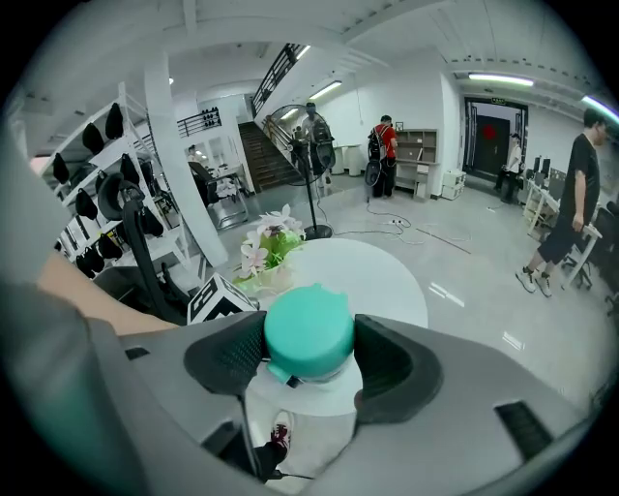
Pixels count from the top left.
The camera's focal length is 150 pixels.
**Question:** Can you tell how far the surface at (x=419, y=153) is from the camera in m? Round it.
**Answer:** 2.1

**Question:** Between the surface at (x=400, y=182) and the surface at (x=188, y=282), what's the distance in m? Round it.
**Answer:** 3.9

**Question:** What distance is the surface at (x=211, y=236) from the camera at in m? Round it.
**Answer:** 1.6

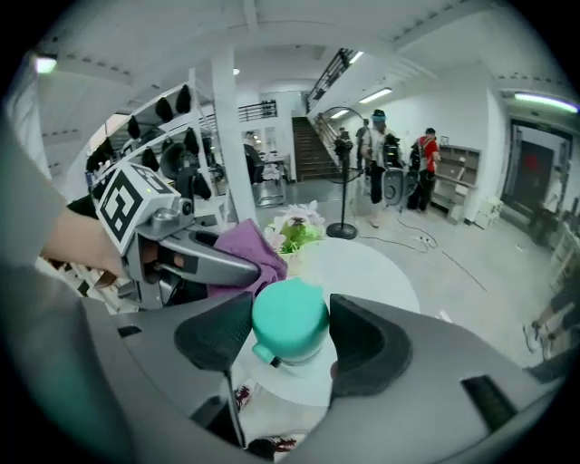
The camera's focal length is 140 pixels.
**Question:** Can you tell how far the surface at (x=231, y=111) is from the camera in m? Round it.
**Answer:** 1.3

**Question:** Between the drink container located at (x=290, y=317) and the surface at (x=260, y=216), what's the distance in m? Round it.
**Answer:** 2.1

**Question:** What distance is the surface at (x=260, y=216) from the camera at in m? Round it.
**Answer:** 2.1

